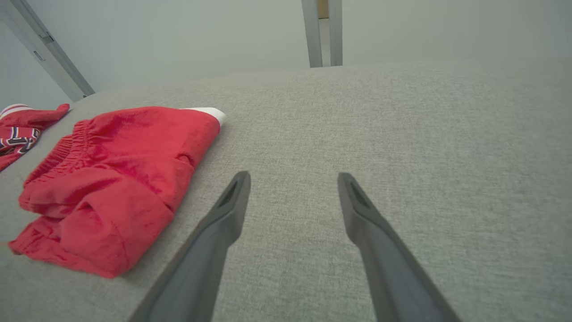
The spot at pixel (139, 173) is 2.9 centimeters above the work surface.
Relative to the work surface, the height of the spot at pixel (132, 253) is 1.9 centimeters.
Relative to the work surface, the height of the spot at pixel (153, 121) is 3.8 centimeters.
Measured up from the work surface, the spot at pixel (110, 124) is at 4.3 centimeters.
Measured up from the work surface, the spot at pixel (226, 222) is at 6.9 centimeters.
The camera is 13.7 centimeters above the work surface.
